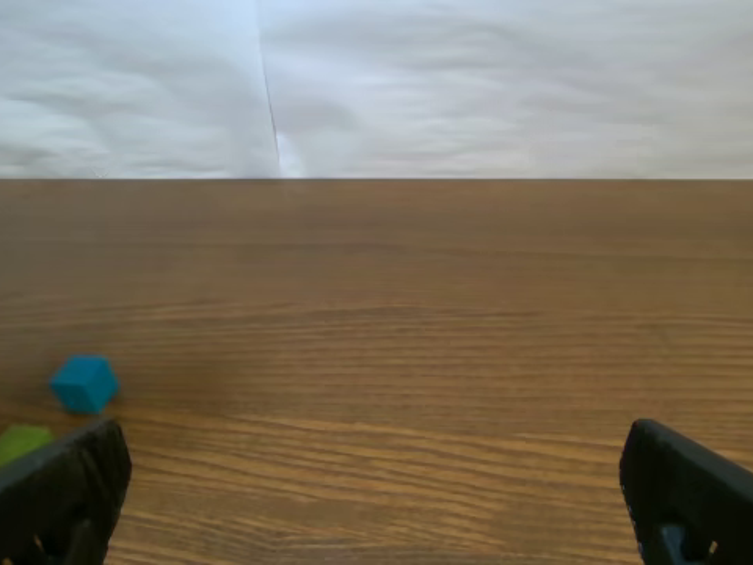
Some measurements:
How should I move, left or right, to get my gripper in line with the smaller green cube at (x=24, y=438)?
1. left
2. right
1
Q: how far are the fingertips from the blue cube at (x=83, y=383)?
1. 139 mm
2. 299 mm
2
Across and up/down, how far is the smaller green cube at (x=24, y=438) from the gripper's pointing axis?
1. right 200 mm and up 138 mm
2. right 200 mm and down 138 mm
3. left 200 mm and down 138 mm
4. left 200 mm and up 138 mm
3
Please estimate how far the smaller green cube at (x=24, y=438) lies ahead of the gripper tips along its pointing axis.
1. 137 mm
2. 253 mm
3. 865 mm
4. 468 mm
1
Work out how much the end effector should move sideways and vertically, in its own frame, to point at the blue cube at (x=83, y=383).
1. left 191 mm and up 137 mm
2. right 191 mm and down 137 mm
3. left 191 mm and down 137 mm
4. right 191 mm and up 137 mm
3
